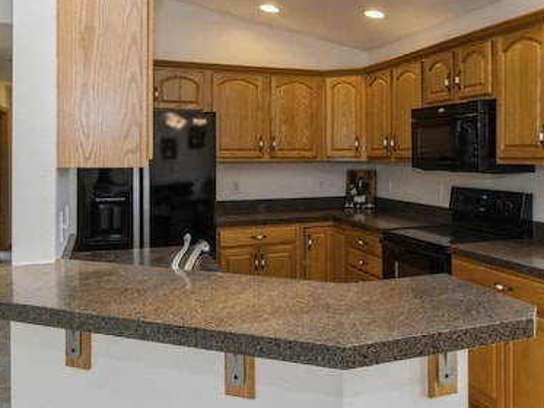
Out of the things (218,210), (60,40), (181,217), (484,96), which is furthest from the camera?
(218,210)

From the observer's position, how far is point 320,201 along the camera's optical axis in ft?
16.3

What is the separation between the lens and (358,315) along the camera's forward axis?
45.3 inches

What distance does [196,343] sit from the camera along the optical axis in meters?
1.14

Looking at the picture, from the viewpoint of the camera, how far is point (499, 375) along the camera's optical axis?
2.62 m

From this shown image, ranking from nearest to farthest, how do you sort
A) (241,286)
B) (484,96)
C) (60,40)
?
1. (241,286)
2. (60,40)
3. (484,96)

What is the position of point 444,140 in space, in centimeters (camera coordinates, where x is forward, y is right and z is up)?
(330, 110, 40)

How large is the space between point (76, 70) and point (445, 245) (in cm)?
204

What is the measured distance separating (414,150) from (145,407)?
270 cm

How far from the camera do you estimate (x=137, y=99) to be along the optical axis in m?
1.97

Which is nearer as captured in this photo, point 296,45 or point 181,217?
point 181,217

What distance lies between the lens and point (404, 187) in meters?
4.48

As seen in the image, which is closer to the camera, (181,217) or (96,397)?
(96,397)

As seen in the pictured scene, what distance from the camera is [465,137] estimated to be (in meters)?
3.04

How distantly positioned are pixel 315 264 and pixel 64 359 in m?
2.91

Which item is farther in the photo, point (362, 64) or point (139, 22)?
point (362, 64)

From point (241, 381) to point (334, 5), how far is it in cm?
316

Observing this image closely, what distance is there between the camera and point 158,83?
14.0 feet

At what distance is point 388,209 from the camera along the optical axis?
15.4 feet

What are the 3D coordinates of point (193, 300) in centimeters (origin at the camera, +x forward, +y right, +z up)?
(134, -18, -23)

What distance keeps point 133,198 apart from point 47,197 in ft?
5.88

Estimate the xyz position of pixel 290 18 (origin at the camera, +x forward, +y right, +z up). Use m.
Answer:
(4.39, 0.16, 1.55)

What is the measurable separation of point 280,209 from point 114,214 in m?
1.66
